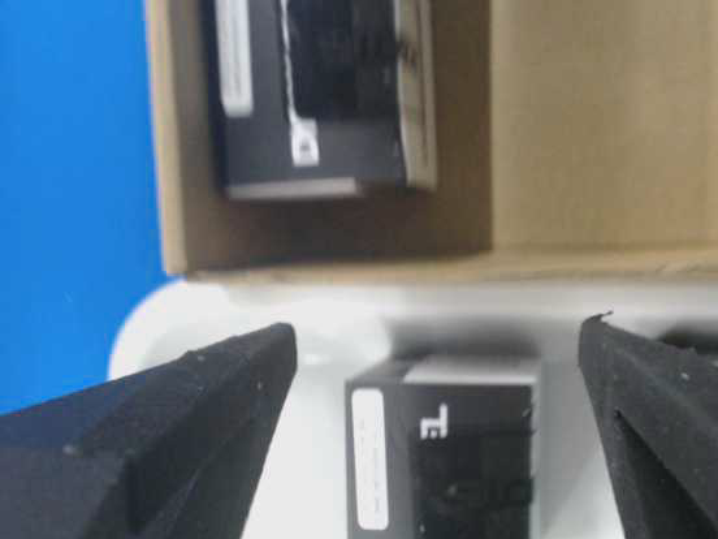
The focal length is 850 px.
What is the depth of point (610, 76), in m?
0.244
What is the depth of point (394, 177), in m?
0.208
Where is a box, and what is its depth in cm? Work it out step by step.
Location: (440, 426)
Opposite edges: (347, 471), (532, 471)
Apparent size = 532 - 347 = 185 px
Physical size ≈ 4.6 cm
Depth = focal length · physical size / apparent size = 850 · 4.6 / 185 = 21.1 cm
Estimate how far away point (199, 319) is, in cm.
24.1
